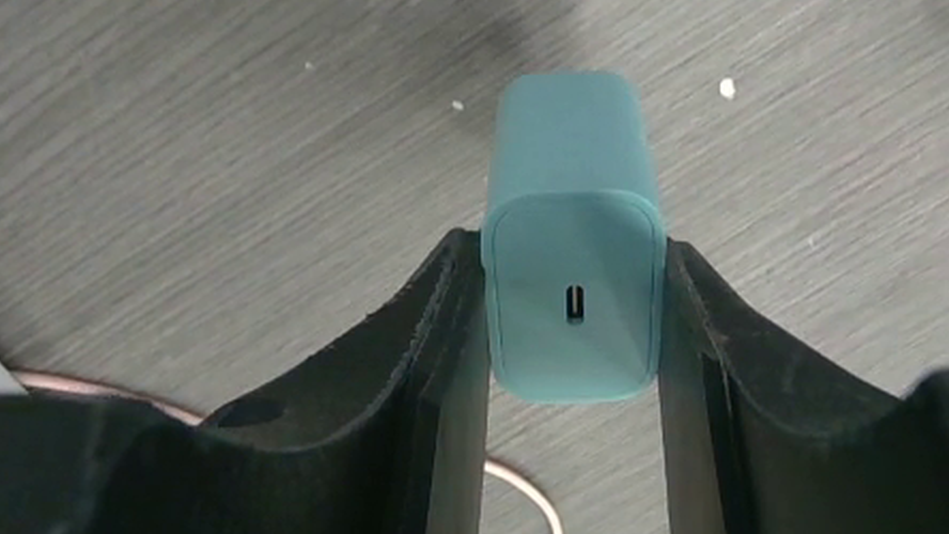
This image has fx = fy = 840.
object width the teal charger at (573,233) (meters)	0.027
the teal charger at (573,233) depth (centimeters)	12.3
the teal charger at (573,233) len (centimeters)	5.8
